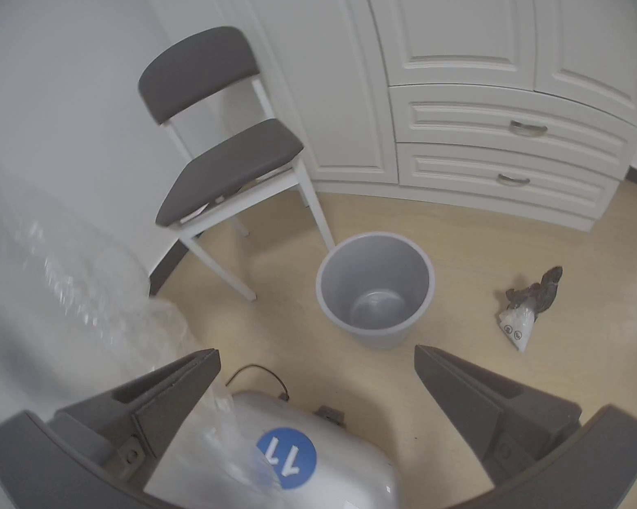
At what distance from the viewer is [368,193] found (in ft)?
2.89

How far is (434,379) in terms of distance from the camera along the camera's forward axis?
7.5 cm

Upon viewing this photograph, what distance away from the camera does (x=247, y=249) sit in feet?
3.03

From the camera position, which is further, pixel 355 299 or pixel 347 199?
pixel 347 199

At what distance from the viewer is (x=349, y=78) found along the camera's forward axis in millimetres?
509

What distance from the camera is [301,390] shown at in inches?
20.50

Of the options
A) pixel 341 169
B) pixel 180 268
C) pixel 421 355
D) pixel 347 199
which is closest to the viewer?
pixel 421 355

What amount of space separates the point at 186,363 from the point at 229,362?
0.68 meters

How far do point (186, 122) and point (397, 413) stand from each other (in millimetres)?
1436

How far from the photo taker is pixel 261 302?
0.74 m

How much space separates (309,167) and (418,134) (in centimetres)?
48.1

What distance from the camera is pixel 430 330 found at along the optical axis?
20.34 inches

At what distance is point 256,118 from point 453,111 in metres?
0.73

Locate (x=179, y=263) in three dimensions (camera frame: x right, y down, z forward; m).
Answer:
(-0.771, 0.056, 1.041)

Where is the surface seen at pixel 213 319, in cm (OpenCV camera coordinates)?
(-40.2, 25.6, 75.0)

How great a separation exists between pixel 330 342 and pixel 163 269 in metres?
0.95

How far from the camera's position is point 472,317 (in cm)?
49.3

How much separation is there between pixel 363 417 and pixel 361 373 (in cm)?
11.1

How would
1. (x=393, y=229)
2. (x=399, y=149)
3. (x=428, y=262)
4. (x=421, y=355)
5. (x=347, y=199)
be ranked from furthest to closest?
(x=347, y=199), (x=393, y=229), (x=399, y=149), (x=428, y=262), (x=421, y=355)

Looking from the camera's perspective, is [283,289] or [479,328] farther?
[283,289]

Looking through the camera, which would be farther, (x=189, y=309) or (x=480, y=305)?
(x=189, y=309)

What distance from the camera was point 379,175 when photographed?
771 millimetres

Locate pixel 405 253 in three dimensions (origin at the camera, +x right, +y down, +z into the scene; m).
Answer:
(0.189, -0.002, 0.441)
